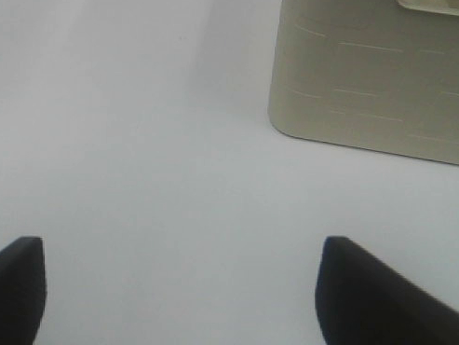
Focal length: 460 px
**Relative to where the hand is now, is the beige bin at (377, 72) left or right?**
I'm going with right.

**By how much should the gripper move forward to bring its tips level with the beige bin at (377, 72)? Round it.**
Still 11in.

